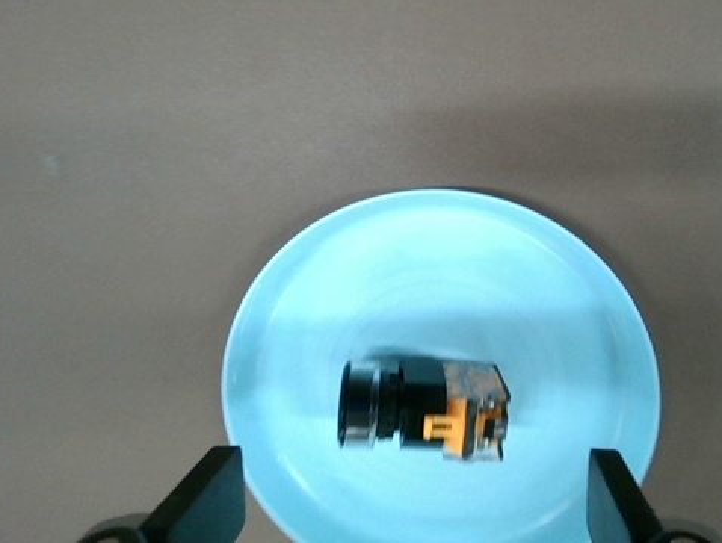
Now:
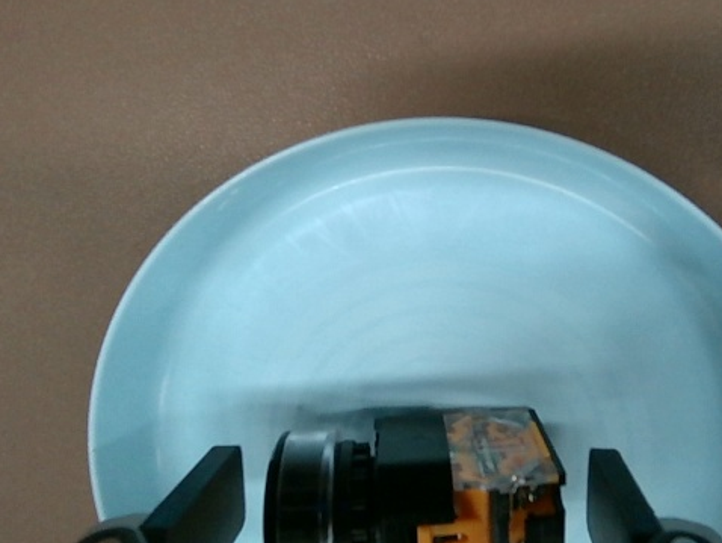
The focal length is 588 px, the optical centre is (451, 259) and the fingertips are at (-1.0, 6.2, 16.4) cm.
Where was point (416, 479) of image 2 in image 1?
[426, 391]
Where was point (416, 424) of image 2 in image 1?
[425, 365]
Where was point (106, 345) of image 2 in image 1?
[244, 302]
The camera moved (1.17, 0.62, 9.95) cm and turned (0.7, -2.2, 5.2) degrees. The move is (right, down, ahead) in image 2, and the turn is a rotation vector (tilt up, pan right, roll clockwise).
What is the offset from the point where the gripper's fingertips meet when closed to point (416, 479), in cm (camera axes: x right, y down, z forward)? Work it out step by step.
Match in image 1: (426, 391)
Lens distortion: small
Corrected for the turn = (426, 391) rotated by (-0.7, 2.2, -5.2) degrees = (461, 399)
Shift in y = 399 - 479 = -80 px
Pixels from centre = 399 - 259 = 140 px
Depth = (focal length * move down - pixels from centre * move ahead) / shift = (588 * 0.62 - 140 * 9.95) / (-80) = (364.56 - 1393) / (-80) = -1028.44 / (-80) = 12.9 cm
Right of the camera = (x - centre x) * depth / focal length = (416 - 451) * 12.9 / 588 = -0.8 cm
Down from the camera = (y - centre y) * depth / focal length = (479 - 259) * 12.9 / 588 = 4.8 cm
From the fingertips = (right, down, depth) - fingertips = (-0.8, 4.8, 12.9) - (-1.0, 6.2, 16.4) = (0.2, -1.4, -3.5) cm
Between the fingers? maybe
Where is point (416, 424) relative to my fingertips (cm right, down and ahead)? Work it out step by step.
Match in image 1: (425, 365)
Lens distortion: small
Corrected for the turn = (425, 365) rotated by (-0.7, 2.2, -5.2) degrees = (458, 373)
Shift in y = 373 - 424 = -51 px
Pixels from centre = 373 - 259 = 114 px
Depth = (focal length * move down - pixels from centre * move ahead) / shift = (588 * 0.62 - 114 * 9.95) / (-51) = (364.56 - 1134.3) / (-51) = -769.74 / (-51) = 15.1 cm
Right of the camera = (x - centre x) * depth / focal length = (416 - 451) * 15.1 / 588 = -0.9 cm
Down from the camera = (y - centre y) * depth / focal length = (424 - 259) * 15.1 / 588 = 4.2 cm
From the fingertips = (right, down, depth) - fingertips = (-0.9, 4.2, 15.1) - (-1.0, 6.2, 16.4) = (0.1, -2.0, -1.3) cm
Between the fingers? no
